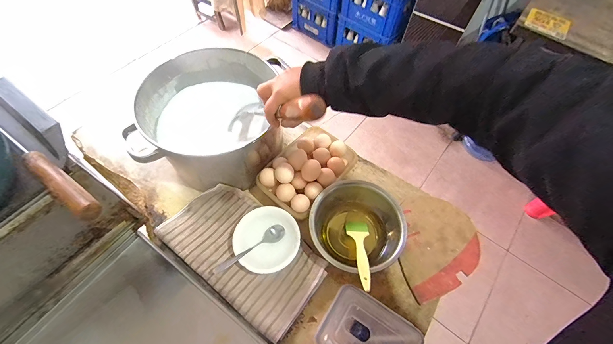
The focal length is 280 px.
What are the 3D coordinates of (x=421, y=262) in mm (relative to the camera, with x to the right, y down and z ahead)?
(258, 203, 632)

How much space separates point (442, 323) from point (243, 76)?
132.5 cm

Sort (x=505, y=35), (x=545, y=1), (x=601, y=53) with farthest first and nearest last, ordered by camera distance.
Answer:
(x=505, y=35), (x=545, y=1), (x=601, y=53)

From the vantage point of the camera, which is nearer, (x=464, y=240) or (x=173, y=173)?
(x=464, y=240)

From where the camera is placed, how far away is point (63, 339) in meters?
0.510

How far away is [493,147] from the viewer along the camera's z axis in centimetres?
31.3

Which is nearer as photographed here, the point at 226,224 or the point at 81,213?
the point at 81,213

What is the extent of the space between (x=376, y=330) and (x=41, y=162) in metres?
0.577

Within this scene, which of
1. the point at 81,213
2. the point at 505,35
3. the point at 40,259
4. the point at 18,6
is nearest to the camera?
the point at 81,213

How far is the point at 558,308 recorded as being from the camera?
4.033 feet

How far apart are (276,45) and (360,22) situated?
70.5 centimetres

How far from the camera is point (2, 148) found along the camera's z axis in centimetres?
38.4

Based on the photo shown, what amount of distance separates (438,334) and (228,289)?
110.9 centimetres

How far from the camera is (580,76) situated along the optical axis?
1.130 m

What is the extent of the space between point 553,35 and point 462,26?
1.851 feet

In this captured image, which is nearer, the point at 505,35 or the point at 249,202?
the point at 249,202

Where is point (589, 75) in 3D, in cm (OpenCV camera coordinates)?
(109.8, -37.5, 109.2)

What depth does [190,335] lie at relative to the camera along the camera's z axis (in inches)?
20.18

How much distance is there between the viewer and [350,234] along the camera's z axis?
617 millimetres

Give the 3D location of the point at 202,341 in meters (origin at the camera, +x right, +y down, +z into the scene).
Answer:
(-0.187, 0.305, 0.504)

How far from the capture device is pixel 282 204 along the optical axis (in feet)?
2.033

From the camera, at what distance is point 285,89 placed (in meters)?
0.382

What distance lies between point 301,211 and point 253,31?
2.059 m
